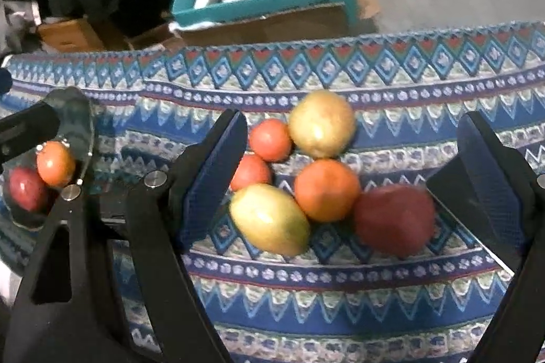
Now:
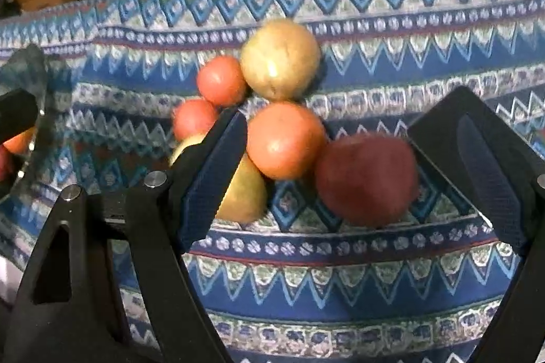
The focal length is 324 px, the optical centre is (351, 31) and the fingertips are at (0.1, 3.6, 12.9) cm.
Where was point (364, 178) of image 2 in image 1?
[390, 219]
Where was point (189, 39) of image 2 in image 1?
[235, 101]
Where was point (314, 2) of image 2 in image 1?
[347, 75]
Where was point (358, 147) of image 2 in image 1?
[386, 195]
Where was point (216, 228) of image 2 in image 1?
[262, 262]
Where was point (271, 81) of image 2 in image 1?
[317, 143]
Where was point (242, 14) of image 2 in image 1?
[283, 82]
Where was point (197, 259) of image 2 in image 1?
[244, 287]
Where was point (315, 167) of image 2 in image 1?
[350, 212]
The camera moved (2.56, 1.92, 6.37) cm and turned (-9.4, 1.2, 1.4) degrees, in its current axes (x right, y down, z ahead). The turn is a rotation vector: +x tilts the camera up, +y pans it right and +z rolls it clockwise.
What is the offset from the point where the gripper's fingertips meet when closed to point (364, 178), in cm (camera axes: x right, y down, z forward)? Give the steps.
In image 1: (390, 219)
Lens distortion: too large to triangulate
Depth by eye ≈ 19.0 cm
Right of the camera ≈ 0.8 cm
Down from the camera ≈ 9.3 cm
From the fingertips = (right, down, depth) − fingertips = (0.8, 9.3, 19.0) − (0.1, 3.6, 12.9) = (0.7, 5.7, 6.1) cm
Would the fingertips close on that exact spot? no
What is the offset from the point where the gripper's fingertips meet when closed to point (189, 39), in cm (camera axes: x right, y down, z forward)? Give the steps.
In image 1: (235, 101)
Lens distortion: too large to triangulate
Depth by eye ≈ 32.4 cm
Right of the camera ≈ -17.7 cm
Down from the camera ≈ 0.9 cm
From the fingertips = (right, down, depth) − fingertips = (-17.7, 0.9, 32.4) − (0.1, 3.6, 12.9) = (-17.8, -2.7, 19.5) cm
Would the fingertips close on that exact spot? no
